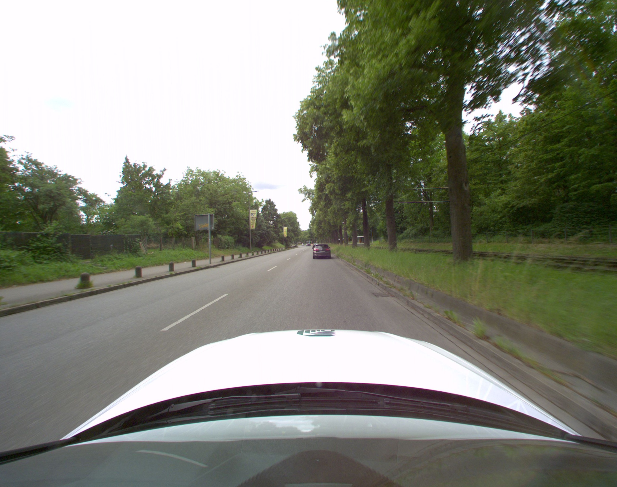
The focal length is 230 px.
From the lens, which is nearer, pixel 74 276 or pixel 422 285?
pixel 422 285

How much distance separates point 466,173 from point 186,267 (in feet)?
54.3

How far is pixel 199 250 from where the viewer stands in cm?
2614

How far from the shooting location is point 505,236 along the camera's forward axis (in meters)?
22.5

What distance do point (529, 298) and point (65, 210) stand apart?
23868 millimetres

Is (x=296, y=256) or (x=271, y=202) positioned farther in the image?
(x=271, y=202)

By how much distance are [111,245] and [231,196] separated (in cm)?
2728

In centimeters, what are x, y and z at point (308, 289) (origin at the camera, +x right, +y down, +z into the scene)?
(-15, 153, 757)

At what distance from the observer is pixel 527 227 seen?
2066cm

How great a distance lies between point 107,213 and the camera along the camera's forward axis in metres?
23.1

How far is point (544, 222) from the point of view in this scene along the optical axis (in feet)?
64.7

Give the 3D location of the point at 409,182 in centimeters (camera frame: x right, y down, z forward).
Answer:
(429, -261, 1025)

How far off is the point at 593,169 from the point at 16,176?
131 ft

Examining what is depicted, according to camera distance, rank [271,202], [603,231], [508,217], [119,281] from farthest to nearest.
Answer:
1. [271,202]
2. [508,217]
3. [603,231]
4. [119,281]

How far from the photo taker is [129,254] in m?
16.4

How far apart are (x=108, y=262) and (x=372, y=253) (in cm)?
1554

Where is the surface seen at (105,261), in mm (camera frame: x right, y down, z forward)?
(-12426, 1172, 13859)

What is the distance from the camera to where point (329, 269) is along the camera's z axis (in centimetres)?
1338

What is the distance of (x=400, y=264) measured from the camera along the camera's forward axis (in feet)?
26.9

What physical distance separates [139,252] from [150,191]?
10128 millimetres

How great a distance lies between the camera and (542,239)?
60.9ft

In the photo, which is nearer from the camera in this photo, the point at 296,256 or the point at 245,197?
the point at 296,256

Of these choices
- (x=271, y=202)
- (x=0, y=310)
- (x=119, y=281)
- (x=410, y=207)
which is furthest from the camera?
(x=271, y=202)
